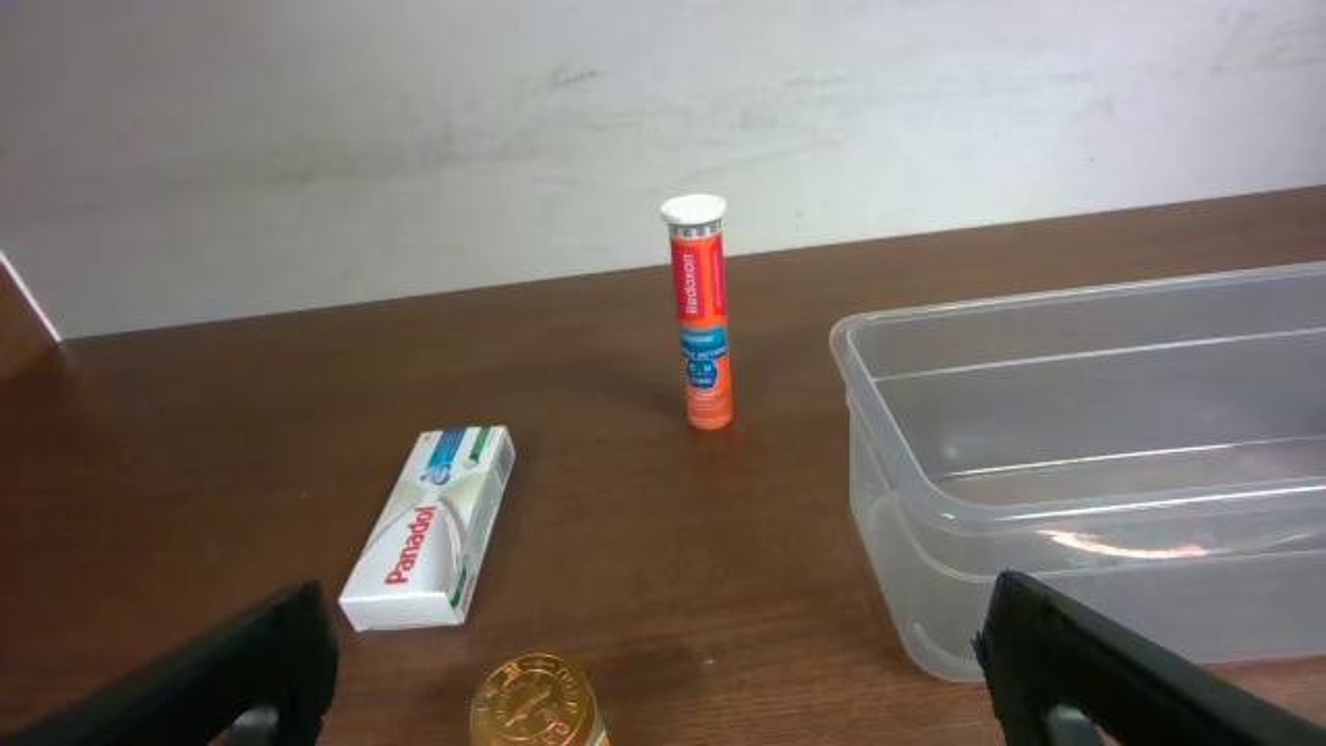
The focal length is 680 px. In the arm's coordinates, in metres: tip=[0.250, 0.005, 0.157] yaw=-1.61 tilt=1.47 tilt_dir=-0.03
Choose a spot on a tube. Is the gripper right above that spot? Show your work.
Tube: at (699, 311)
Where the gripper would land: below the picture
Gap right in the picture ~ 0.011 m
Gap up in the picture ~ 0.263 m
Picture right, in the arm's axes = (cos(yaw), sin(yaw)) = (cos(-1.61), sin(-1.61)) = (-0.039, -0.999)
Picture up, in the arm's axes = (-sin(yaw), cos(yaw)) = (0.999, -0.039)
Move = gap right * picture right + gap up * picture up = 0.011 * (-0.039, -0.999) + 0.263 * (0.999, -0.039) = (0.262, -0.021) m
New position = tip + move = (0.250, 0.005) + (0.262, -0.021) = (0.512, -0.016) m
Distance to move = sqrt(0.262**2 + (-0.021)**2) = 0.263 m
Lined up (within 0.02 m)? 0.263 >= 0.02, so no
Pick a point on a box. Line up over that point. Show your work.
Box: at (429, 527)
Where the gripper would land: below the picture
Gap right in the picture ~ -0.126 m
Gap up in the picture ~ 0.171 m
Picture right, in the arm's axes = (cos(yaw), sin(yaw)) = (cos(-1.61), sin(-1.61)) = (-0.039, -0.999)
Picture up, in the arm's axes = (-sin(yaw), cos(yaw)) = (0.999, -0.039)
Move = gap right * picture right + gap up * picture up = -0.126 * (-0.039, -0.999) + 0.171 * (0.999, -0.039) = (0.176, 0.119) m
New position = tip + move = (0.250, 0.005) + (0.176, 0.119) = (0.426, 0.124) m
Distance to move = sqrt(0.176**2 + 0.119**2) = 0.212 m
Already lined up (within 0.02 m)? 0.212 >= 0.02, so no
